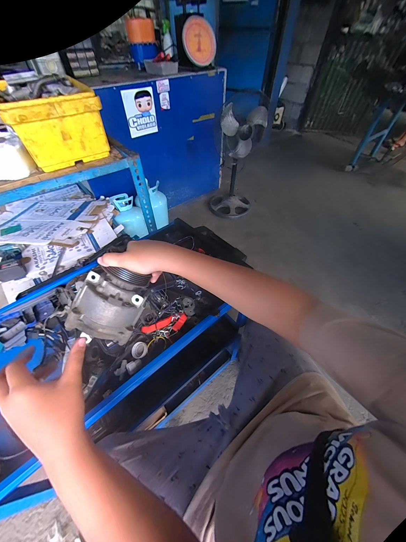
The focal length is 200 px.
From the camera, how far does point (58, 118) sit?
41.7cm

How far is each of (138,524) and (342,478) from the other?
239 mm

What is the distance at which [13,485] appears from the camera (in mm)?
316

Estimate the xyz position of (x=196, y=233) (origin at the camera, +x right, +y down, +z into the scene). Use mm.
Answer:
(-19, -111, 590)

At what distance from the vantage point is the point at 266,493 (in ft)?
0.81

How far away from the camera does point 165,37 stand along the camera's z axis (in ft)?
4.28

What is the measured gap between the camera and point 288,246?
176.8cm

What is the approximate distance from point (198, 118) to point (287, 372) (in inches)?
65.88

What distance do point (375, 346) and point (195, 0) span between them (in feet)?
5.95

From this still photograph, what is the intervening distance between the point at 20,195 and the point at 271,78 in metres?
2.58

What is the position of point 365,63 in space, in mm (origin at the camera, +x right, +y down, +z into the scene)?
(1364, -1746, 1701)

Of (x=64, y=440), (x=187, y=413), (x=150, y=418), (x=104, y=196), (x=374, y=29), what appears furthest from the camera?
(x=374, y=29)

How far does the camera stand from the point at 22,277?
99.6 centimetres

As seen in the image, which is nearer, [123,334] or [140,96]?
[123,334]

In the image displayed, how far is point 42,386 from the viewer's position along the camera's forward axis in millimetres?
247

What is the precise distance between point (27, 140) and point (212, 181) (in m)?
1.73

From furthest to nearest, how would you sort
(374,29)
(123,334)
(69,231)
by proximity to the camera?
(374,29)
(69,231)
(123,334)

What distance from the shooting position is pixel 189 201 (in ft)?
6.25

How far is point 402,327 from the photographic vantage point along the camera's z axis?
1.37 m

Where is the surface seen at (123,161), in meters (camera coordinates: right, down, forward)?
(-0.201, -0.276, 0.508)

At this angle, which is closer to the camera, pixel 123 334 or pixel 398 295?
pixel 123 334

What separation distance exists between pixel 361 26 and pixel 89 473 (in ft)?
9.75

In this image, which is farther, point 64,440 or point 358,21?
point 358,21
